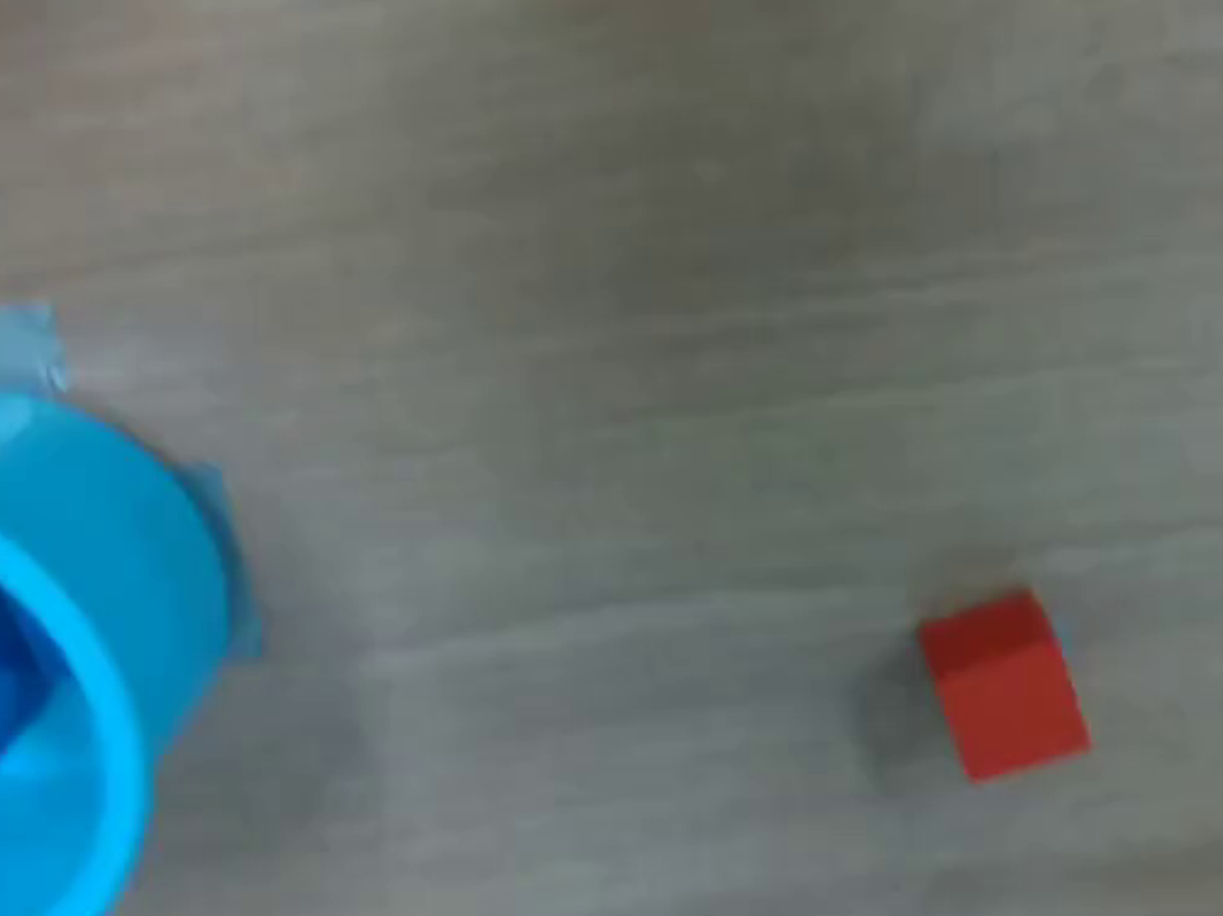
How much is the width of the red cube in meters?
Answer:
0.025
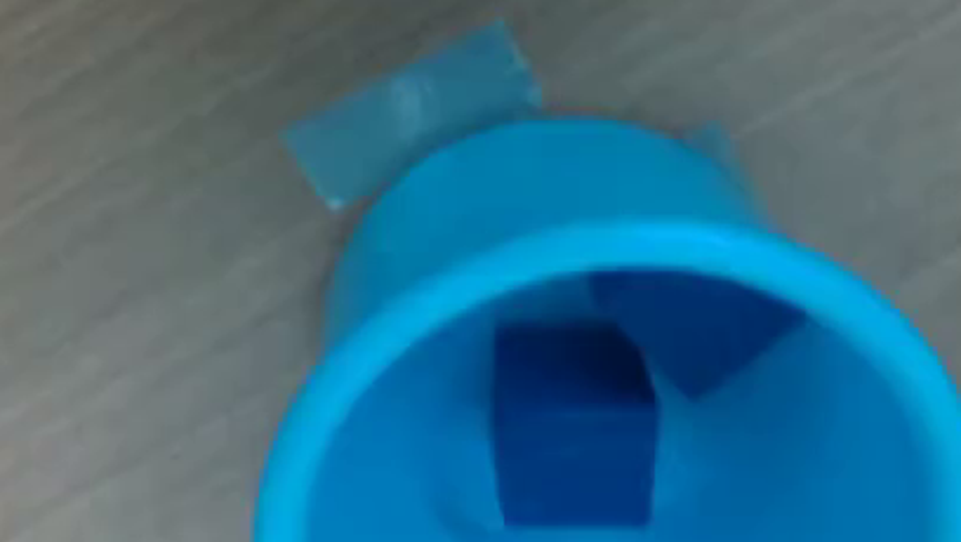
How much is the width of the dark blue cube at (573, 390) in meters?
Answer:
0.027
